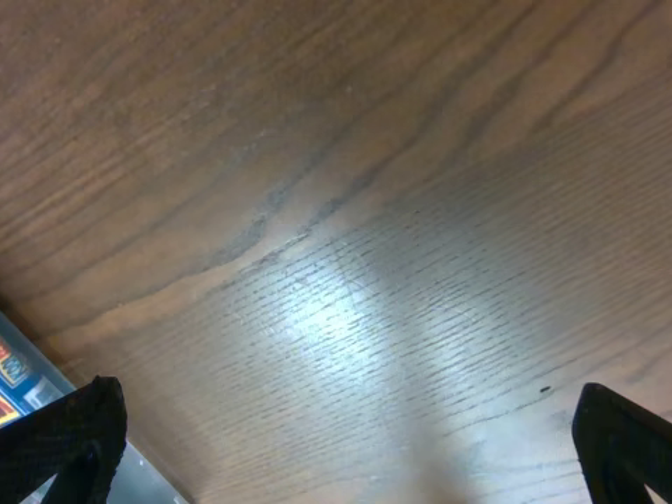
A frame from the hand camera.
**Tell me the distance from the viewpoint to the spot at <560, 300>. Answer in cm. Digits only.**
25.4

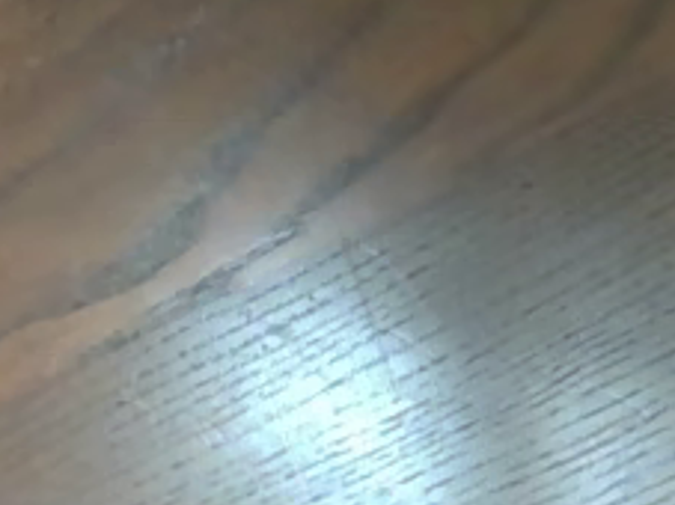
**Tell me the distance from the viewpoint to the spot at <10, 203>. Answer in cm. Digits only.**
24.0

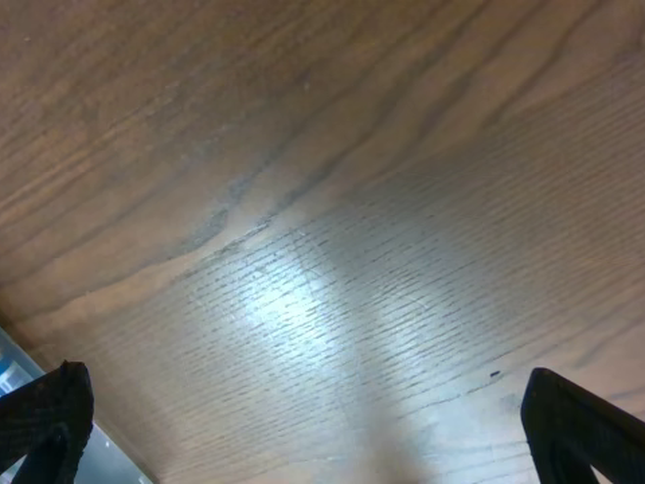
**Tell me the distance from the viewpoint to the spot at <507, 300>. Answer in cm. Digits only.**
26.6

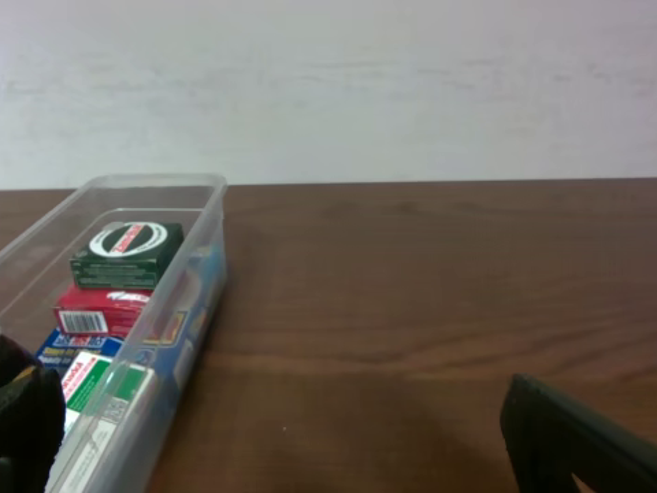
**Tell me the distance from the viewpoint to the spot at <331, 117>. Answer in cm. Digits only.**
56.3

